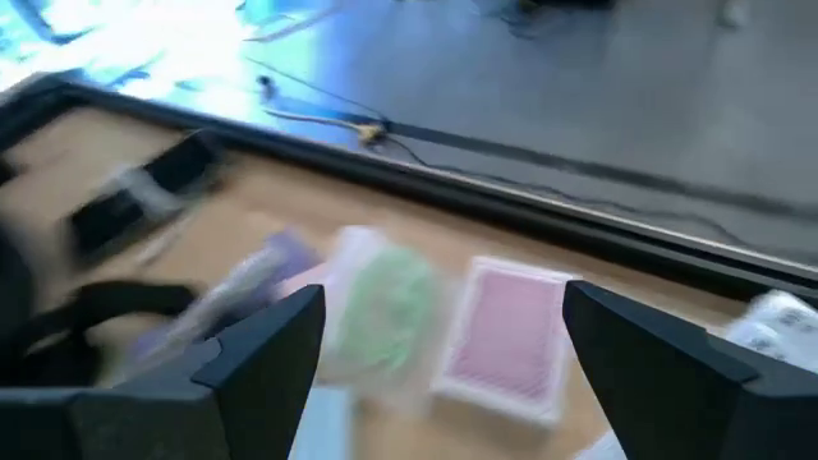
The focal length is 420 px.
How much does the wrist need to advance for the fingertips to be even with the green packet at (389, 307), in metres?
0.149 metres or so.
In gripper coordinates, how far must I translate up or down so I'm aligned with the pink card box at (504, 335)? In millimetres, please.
The gripper should go 87 millimetres down.
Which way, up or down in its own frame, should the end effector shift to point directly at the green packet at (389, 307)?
Go down.
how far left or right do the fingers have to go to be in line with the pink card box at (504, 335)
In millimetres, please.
I'd say 44 millimetres to the right.
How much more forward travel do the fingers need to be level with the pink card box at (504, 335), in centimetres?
Roughly 11.0 centimetres.
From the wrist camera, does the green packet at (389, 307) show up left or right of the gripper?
Left!
